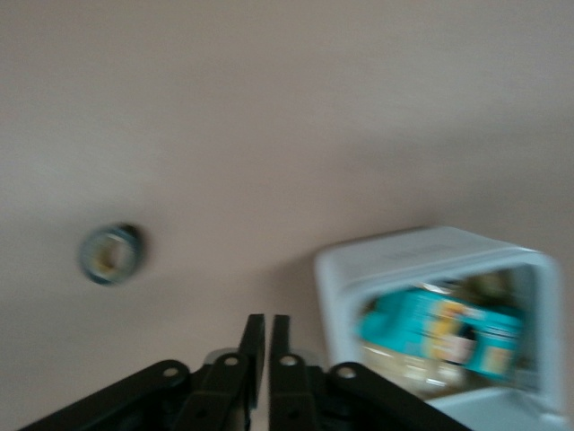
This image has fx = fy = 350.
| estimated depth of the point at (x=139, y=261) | 0.327 metres. |
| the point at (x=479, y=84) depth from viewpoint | 0.323 metres. |
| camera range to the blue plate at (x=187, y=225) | No blue plate visible. |
